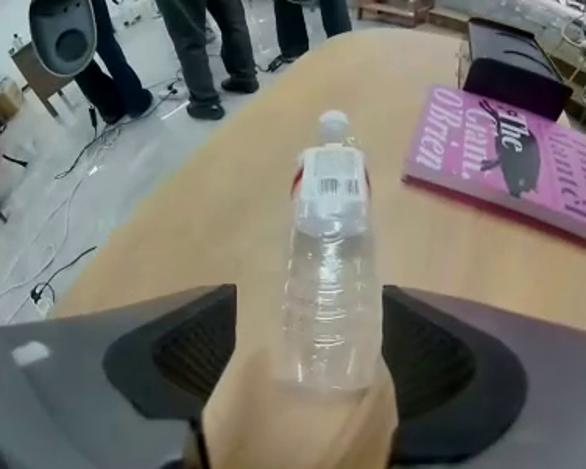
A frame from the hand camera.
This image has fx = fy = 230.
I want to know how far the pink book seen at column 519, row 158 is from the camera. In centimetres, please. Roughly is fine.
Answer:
17 centimetres
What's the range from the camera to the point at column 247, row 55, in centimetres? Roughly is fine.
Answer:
98 centimetres
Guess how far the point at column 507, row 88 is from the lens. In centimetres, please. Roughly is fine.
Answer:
19 centimetres
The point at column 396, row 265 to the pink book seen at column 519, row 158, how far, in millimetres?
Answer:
176 millimetres
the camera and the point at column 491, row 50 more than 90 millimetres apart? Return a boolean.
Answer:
true
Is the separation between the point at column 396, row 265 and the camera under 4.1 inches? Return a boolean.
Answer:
false
